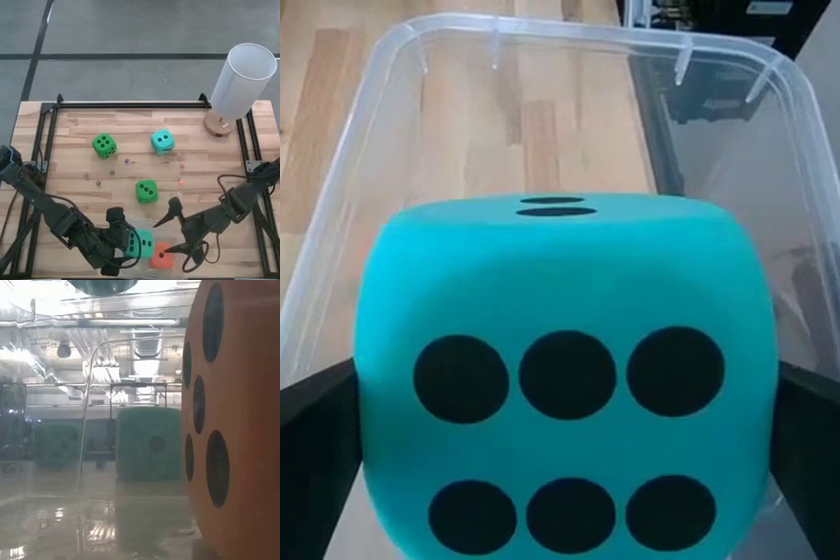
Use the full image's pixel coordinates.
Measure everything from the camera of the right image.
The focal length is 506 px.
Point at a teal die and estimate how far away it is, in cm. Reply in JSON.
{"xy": [566, 391], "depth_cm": 8.7}
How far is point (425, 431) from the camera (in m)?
0.09
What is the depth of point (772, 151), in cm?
21.8
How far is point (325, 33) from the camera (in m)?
0.44
